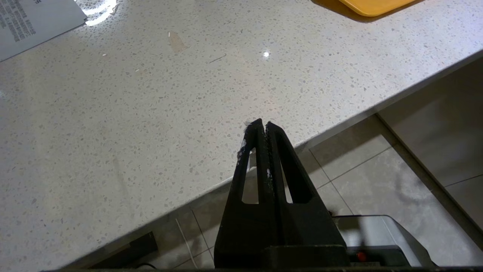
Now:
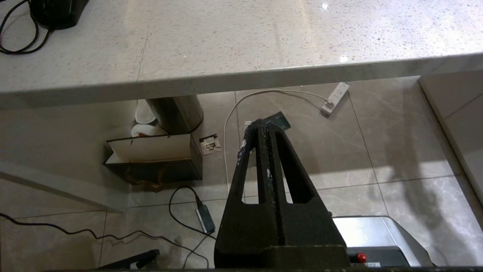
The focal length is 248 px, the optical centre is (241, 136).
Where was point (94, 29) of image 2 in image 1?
out of view
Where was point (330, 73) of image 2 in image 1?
[201, 201]
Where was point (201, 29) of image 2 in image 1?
[11, 204]
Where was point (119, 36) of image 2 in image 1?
out of view
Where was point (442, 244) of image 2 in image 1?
[403, 216]
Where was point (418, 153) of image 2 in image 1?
[355, 136]
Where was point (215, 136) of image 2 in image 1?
hidden
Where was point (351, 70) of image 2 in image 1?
[225, 188]
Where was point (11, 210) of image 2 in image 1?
out of view
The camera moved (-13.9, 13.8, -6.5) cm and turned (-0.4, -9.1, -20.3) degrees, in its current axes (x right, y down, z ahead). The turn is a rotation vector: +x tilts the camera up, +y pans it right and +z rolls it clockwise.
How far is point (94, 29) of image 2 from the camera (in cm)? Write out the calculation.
In image 1: out of view, so can't triangulate
Estimated depth: about 34.0 cm
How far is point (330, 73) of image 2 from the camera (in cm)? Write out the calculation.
In image 1: (201, 201)
Lens distortion: small
Without the rotation = (201, 201) rotated by (0.4, 9.1, 20.3) degrees = (221, 187)
Shift in y = 187 - 73 = 114 px
Pixels from centre = 187 - 136 = 51 px
Depth = (focal length * move down - pixels from centre * move ahead) / shift = (248 * 13.8 - 51 * (-6.5)) / 114 = (3422.4 - (-331.5)) / 114 = 3753.9 / 114 = 32.9 cm
